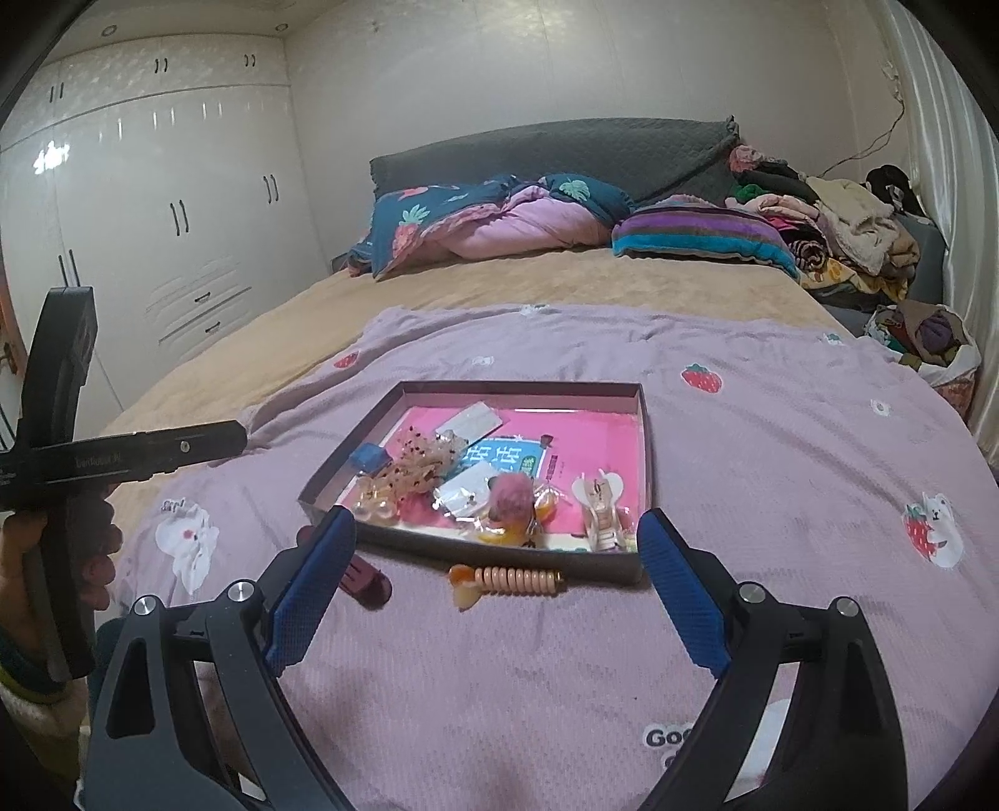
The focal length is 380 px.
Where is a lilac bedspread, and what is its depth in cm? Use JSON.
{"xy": [792, 471], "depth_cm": 28.4}
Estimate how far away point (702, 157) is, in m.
1.426
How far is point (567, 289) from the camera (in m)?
0.860
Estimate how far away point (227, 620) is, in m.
0.056
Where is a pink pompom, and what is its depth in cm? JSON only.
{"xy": [511, 491], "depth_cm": 27.9}
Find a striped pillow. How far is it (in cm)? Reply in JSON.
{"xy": [681, 229], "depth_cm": 99.2}
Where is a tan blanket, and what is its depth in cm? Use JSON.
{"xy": [324, 319], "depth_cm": 101.8}
